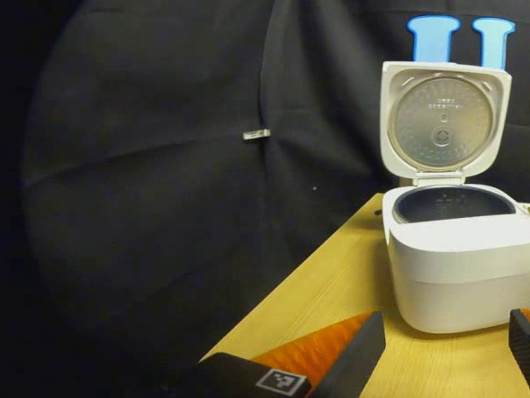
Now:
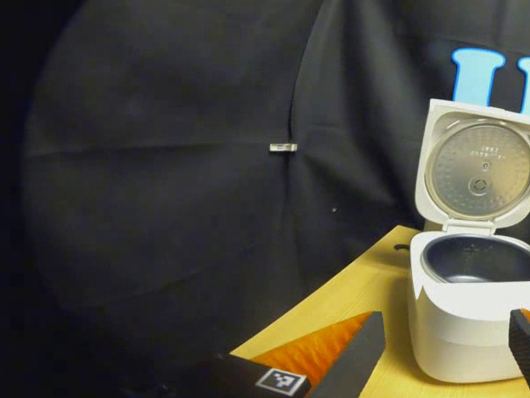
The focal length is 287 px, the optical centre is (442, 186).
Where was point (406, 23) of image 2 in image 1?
[360, 2]
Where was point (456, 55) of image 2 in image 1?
[412, 24]
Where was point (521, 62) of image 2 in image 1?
[476, 23]
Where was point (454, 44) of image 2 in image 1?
[409, 14]
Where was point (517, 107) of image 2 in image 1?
[475, 64]
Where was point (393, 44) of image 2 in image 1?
[349, 22]
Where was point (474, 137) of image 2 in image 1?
[430, 91]
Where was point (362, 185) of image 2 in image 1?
[337, 161]
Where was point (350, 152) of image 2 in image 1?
[321, 130]
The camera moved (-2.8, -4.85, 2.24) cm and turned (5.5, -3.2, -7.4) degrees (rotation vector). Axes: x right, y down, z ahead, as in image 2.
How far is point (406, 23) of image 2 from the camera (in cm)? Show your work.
In image 1: (360, 2)
Lens distortion: too large to triangulate
Depth ≈ 81.3 cm
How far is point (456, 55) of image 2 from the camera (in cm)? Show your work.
In image 1: (412, 24)
Lens distortion: too large to triangulate
Depth ≈ 81.8 cm
